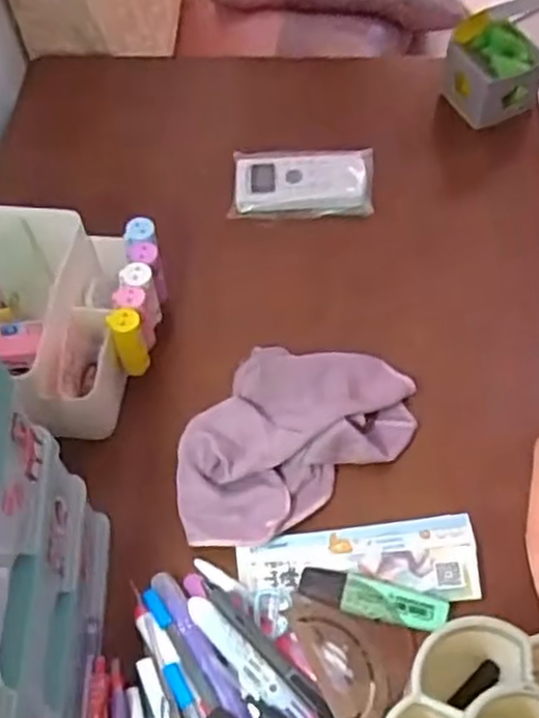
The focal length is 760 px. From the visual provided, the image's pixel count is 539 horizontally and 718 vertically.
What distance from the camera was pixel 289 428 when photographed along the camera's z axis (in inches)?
22.89

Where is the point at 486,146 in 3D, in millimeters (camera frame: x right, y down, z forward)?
(229, -218, 820)

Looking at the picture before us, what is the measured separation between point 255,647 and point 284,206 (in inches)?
16.34

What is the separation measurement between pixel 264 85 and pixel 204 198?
139 millimetres

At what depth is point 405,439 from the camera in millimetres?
583

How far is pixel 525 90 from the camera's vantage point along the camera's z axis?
77.4 centimetres

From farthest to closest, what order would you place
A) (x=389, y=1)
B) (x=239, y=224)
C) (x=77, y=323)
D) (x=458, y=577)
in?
(x=389, y=1) → (x=239, y=224) → (x=77, y=323) → (x=458, y=577)

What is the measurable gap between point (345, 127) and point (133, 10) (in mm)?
398

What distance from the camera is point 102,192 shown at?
0.78 m

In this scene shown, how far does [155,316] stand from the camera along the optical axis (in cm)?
63.1

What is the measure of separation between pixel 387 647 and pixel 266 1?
1072 mm

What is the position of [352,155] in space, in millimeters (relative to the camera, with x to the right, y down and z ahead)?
(81, -189, 749)

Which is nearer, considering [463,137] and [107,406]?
[107,406]

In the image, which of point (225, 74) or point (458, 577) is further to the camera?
point (225, 74)

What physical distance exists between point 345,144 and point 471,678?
1.747ft

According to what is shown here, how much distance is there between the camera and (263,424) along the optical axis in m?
0.58

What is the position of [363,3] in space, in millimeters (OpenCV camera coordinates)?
(155, -570, 1305)

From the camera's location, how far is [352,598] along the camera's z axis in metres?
0.51

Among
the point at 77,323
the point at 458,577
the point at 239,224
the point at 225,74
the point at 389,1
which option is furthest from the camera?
the point at 389,1

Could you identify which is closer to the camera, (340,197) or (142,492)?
(142,492)

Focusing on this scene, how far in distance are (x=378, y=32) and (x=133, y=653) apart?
113.4cm

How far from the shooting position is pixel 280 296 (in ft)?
2.33

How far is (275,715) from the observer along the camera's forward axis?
45.2cm
